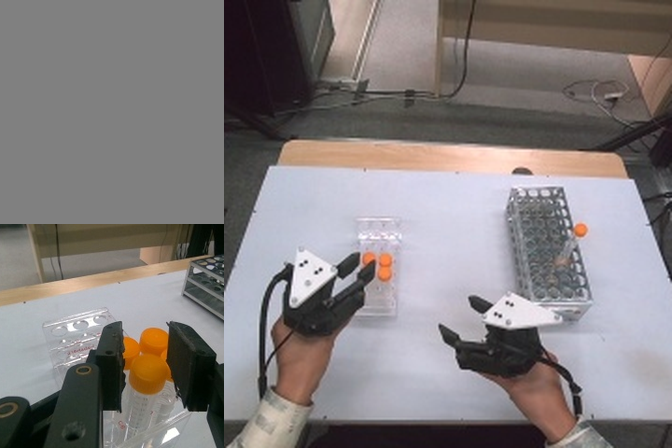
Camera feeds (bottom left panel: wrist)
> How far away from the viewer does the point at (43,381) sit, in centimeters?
25.6
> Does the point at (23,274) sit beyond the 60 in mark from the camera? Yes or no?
Yes
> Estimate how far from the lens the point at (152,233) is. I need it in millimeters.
1589
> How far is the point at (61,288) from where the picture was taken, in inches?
18.3
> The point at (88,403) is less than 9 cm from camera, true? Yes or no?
Yes
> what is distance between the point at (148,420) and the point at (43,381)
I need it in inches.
6.5
